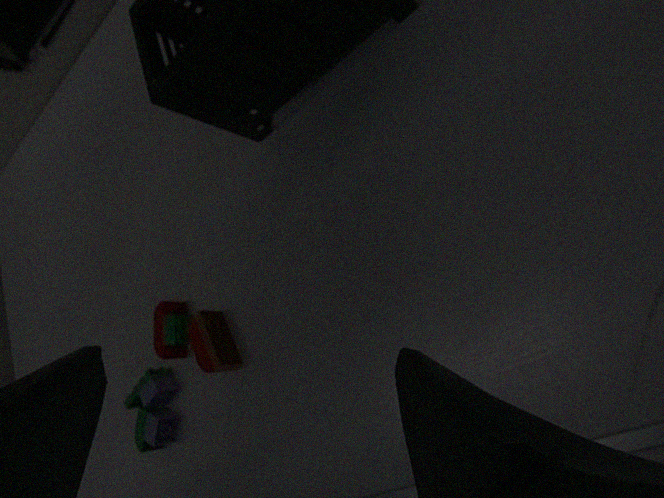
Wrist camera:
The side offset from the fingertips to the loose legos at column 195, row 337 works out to 2.7 inches to the left.
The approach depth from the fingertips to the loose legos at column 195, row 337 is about 9.1 inches.
